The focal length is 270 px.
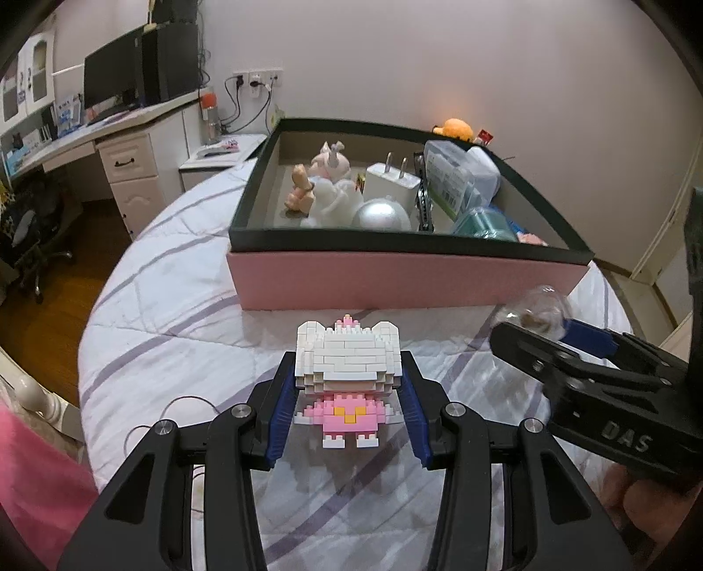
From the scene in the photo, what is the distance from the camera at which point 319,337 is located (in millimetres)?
109

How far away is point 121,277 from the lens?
0.518ft

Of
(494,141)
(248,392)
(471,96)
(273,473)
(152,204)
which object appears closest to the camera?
(273,473)

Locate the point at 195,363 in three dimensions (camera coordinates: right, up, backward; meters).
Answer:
(-0.081, -0.040, -0.127)

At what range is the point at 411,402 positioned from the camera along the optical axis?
0.285 ft

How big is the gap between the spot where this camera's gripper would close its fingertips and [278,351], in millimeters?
38

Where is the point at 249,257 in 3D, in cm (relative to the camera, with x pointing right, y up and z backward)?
(-4.8, 1.6, -12.9)

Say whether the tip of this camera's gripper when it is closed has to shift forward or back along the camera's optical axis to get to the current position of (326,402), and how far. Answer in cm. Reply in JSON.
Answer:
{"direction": "back", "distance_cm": 3.4}

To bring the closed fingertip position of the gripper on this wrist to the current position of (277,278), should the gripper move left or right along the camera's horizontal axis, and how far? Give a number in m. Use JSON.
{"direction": "left", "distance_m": 0.036}

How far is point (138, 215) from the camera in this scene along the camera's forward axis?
2.894 ft

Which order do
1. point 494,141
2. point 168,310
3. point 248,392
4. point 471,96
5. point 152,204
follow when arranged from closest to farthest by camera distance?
point 248,392
point 168,310
point 152,204
point 471,96
point 494,141

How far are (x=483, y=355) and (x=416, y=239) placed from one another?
8.8 centimetres

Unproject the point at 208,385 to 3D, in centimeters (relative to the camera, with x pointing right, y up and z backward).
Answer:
(-7.1, -4.9, -12.0)

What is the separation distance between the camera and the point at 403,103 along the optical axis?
1.034 meters

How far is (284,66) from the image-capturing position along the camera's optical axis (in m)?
0.899

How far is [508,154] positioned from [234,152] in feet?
4.542

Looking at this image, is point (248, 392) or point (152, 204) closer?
point (248, 392)

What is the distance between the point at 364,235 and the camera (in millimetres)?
130

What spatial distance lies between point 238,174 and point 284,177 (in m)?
0.059

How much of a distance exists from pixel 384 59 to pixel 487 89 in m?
0.522

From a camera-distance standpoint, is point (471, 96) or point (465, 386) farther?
point (471, 96)

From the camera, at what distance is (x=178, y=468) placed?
0.054 meters

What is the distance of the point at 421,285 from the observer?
0.515 feet

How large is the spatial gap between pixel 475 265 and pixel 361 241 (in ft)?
0.239

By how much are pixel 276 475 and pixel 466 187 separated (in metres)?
0.253

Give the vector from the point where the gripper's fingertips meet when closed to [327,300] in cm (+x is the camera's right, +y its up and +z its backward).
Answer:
(-1.0, 2.8, -2.8)
